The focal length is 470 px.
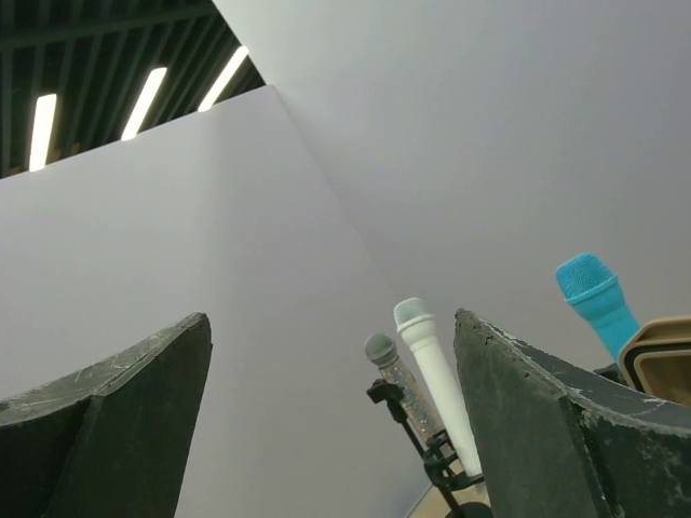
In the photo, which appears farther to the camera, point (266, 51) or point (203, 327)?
point (266, 51)

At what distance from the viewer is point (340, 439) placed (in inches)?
37.56

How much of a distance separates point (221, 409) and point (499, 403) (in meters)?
0.810

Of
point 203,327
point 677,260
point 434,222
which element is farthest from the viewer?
point 434,222

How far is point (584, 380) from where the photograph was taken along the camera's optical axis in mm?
91

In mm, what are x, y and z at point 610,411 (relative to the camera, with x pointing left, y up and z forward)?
(-42, -24, 75)

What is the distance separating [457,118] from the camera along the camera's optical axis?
0.781m

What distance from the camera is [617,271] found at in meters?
0.718

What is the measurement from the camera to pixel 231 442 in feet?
2.744

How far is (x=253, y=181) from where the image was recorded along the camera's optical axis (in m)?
0.989

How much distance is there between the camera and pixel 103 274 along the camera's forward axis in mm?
794

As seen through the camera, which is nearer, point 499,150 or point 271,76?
point 499,150

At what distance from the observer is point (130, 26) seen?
2244 millimetres

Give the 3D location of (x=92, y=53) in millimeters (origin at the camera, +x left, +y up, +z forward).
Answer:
(1244, 1009, 2261)

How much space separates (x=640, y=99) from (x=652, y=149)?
66mm

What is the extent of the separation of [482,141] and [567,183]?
149 mm

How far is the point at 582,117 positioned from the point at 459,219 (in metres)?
0.279

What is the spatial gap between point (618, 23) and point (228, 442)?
2.827ft

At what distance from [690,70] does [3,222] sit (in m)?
0.980

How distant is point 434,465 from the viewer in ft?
1.691

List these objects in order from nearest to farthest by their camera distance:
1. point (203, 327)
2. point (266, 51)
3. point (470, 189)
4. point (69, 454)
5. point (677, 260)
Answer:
point (69, 454)
point (203, 327)
point (677, 260)
point (470, 189)
point (266, 51)

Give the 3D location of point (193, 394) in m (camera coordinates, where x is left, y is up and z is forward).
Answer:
(0.043, -0.038, 0.131)

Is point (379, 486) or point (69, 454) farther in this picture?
point (379, 486)
